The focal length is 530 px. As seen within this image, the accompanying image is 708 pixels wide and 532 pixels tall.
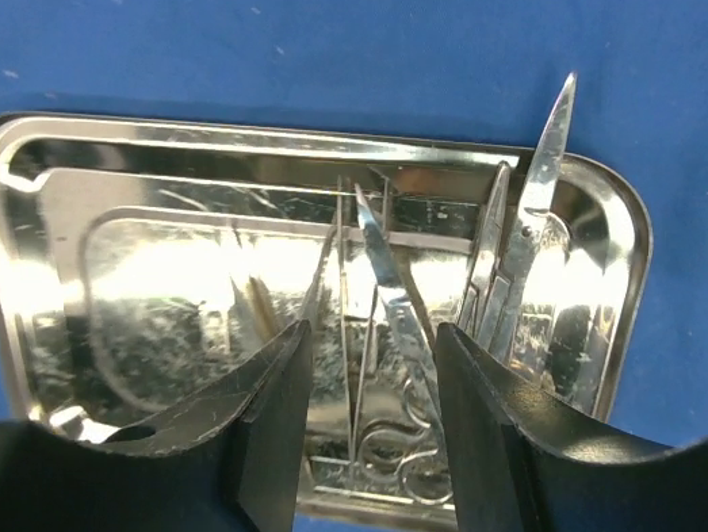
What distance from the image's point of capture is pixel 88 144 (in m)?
0.194

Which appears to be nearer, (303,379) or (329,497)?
(303,379)

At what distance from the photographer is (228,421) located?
0.079 metres

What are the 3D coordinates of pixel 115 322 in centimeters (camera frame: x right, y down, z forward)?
(-9.8, 2.3, 22.2)

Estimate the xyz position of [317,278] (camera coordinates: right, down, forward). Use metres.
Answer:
(-0.013, 0.005, 0.199)

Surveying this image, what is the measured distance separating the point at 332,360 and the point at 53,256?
119mm

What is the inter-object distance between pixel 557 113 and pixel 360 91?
2.43 inches

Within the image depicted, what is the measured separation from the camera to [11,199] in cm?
20.8

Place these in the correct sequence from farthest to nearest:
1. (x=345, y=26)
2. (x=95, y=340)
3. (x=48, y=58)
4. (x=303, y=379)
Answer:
(x=95, y=340) > (x=48, y=58) > (x=345, y=26) > (x=303, y=379)

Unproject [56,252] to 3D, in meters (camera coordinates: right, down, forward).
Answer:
(-0.118, -0.005, 0.215)

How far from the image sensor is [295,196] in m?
0.189

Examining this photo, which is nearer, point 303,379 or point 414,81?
point 303,379

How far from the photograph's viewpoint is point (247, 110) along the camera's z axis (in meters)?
0.181

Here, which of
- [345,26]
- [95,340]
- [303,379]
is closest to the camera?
[303,379]

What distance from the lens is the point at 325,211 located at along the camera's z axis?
18.9 cm

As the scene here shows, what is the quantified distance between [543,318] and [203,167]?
132 mm

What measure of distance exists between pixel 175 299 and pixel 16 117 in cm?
8.5

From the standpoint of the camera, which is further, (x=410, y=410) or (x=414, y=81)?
(x=410, y=410)

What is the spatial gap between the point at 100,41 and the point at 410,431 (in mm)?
181

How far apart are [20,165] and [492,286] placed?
17.9 centimetres

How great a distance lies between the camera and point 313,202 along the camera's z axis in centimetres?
18.9

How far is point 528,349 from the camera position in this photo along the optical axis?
0.193 metres

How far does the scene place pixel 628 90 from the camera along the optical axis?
0.513 feet
